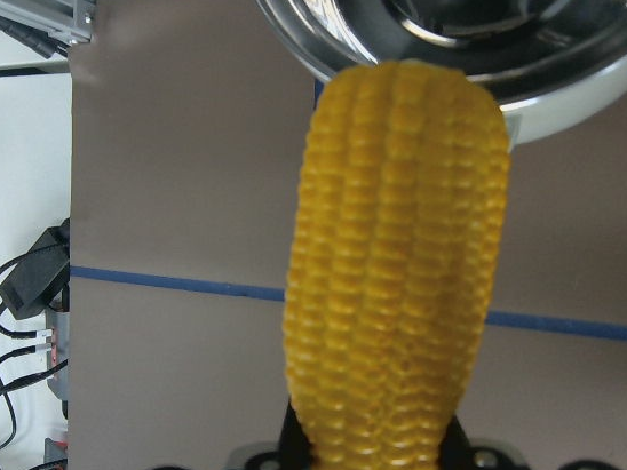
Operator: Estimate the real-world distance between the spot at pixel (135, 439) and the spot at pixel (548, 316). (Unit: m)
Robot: 0.363
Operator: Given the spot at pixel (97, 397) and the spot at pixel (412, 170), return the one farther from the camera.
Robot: spot at pixel (97, 397)
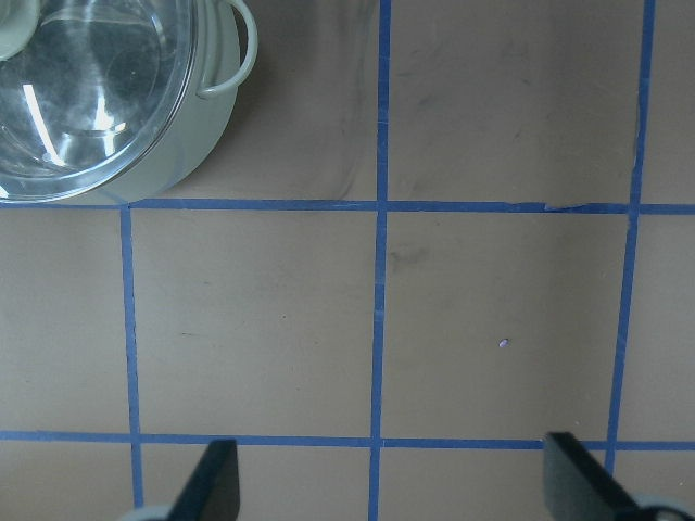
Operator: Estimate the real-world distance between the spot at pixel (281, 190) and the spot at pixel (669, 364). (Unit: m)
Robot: 0.414
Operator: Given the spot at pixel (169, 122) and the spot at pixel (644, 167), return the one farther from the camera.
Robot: spot at pixel (644, 167)
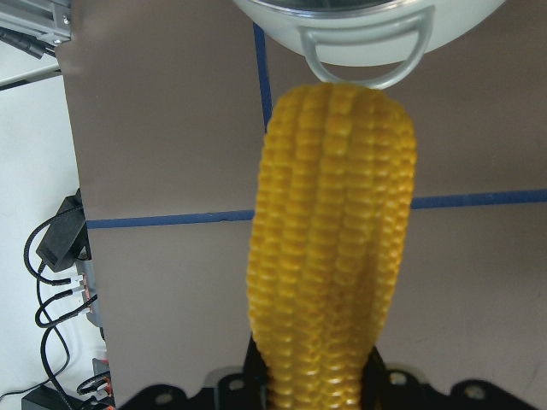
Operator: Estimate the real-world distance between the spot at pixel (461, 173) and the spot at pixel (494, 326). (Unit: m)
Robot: 0.131
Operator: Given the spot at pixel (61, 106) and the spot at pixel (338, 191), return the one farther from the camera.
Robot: spot at pixel (61, 106)
